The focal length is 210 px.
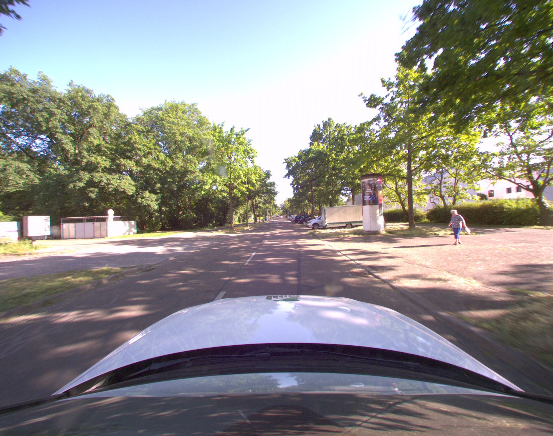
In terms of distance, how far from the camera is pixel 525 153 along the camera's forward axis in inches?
455

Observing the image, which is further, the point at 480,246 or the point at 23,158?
the point at 23,158

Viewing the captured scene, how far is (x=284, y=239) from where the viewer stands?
553 inches

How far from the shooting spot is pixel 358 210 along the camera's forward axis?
1984 cm

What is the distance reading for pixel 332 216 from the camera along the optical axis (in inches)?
787

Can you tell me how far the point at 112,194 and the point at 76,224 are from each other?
600cm

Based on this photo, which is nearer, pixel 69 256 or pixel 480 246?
pixel 480 246

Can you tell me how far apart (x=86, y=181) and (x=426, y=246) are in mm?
29093

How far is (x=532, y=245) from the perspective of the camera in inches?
312

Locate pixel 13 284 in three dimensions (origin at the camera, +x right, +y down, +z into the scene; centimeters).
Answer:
(-667, 167, 545)

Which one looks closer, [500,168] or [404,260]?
[404,260]

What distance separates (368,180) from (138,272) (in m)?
13.3

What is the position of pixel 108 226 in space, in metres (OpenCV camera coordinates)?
(-17.01, 0.80, 21.56)

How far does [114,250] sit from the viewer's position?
38.9 ft

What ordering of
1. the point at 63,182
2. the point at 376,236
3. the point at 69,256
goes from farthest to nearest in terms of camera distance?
the point at 63,182, the point at 376,236, the point at 69,256

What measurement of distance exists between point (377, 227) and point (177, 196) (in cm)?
2474

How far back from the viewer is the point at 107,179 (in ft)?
71.2

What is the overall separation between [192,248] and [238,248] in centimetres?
330

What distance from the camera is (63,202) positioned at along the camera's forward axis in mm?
24543

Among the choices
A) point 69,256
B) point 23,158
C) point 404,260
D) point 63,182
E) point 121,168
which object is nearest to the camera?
point 404,260

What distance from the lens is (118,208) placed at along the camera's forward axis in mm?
28395

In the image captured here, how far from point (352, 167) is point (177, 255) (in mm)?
13430

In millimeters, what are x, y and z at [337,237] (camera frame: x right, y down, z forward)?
(4087, 1244, 13805)
